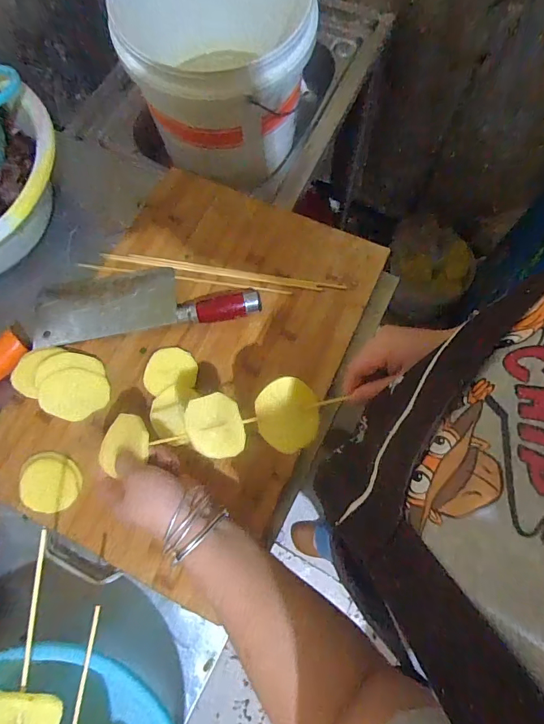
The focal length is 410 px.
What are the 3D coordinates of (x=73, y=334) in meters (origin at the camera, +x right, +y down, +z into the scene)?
(-0.262, -0.037, 0.538)

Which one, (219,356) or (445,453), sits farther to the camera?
(219,356)

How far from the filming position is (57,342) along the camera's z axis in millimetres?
533

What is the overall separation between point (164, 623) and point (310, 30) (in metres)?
0.829

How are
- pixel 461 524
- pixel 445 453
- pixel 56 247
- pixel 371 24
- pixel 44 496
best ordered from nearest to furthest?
1. pixel 461 524
2. pixel 445 453
3. pixel 44 496
4. pixel 56 247
5. pixel 371 24

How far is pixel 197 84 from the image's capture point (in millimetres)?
584

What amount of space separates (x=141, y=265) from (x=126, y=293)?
0.175ft

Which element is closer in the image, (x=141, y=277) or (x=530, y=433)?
(x=530, y=433)

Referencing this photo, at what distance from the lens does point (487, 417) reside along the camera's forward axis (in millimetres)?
197

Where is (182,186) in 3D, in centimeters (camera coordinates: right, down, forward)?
(-14.0, -27.4, 63.5)

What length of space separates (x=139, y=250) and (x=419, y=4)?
34.70 inches

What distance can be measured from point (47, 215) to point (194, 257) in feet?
0.807

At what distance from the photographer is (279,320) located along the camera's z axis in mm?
535

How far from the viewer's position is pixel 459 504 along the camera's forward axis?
0.599 ft

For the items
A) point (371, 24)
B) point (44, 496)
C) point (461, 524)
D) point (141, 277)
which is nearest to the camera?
point (461, 524)

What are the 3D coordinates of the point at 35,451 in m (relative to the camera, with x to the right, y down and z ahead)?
(-0.286, 0.109, 0.494)

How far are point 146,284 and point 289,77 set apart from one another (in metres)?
0.390

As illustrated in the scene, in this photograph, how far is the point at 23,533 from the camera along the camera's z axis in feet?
1.693

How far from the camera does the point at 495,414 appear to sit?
0.195 m

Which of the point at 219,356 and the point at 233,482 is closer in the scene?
the point at 233,482

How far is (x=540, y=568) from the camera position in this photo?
14.9 cm

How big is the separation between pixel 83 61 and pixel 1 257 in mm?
678

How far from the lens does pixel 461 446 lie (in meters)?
0.199
